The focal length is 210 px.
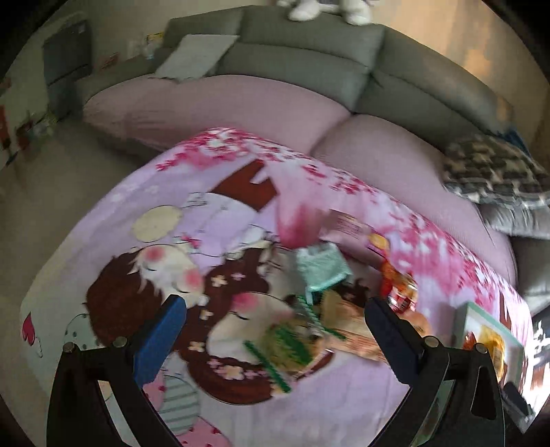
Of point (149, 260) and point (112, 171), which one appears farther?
point (112, 171)

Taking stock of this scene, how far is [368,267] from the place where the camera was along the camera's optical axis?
0.818 ft

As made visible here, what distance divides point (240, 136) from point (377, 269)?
344mm

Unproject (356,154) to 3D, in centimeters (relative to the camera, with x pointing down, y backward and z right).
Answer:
(-18.5, -42.6, 18.7)

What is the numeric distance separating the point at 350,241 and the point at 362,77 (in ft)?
2.788

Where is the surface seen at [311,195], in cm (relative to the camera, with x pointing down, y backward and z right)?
(-6.1, -30.6, 5.6)

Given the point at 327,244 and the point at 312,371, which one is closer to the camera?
the point at 312,371

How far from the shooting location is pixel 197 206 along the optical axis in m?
0.256

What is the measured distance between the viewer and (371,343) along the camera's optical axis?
0.169m

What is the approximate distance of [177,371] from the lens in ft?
0.502

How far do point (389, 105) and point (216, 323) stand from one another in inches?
36.61

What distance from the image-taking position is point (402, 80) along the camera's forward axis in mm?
581

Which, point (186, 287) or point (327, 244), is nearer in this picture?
point (186, 287)

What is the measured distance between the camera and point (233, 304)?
0.205 meters

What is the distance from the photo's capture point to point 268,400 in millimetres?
152

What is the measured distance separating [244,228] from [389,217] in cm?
23.3

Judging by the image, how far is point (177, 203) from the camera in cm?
25.5

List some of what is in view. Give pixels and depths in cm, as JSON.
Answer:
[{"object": "patterned blanket", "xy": [171, 213], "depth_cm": 24.5}, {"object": "green-striped packet", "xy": [288, 344], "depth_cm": 16.5}, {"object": "red packet", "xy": [398, 285], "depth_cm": 19.2}, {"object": "pale teal packet", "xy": [321, 266], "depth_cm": 21.5}]
